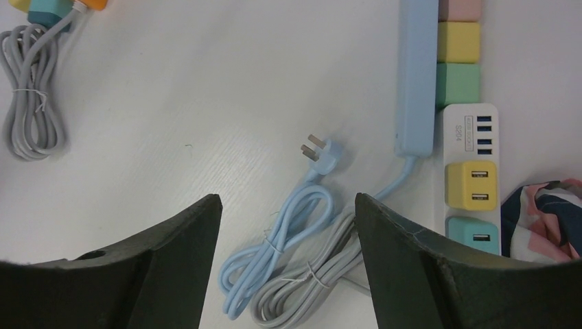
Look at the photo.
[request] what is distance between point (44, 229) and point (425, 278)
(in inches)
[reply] ~19.1 inches
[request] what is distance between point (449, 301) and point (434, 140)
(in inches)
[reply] ~10.6 inches
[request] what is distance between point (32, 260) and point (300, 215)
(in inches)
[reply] ~14.6 inches
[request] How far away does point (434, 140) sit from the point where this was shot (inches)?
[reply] ~11.9 inches
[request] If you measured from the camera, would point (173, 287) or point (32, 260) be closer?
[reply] point (173, 287)
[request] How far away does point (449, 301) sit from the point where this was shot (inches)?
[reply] ~2.5 inches
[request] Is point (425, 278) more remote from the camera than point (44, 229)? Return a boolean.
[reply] false
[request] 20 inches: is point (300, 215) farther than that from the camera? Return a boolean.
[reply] false
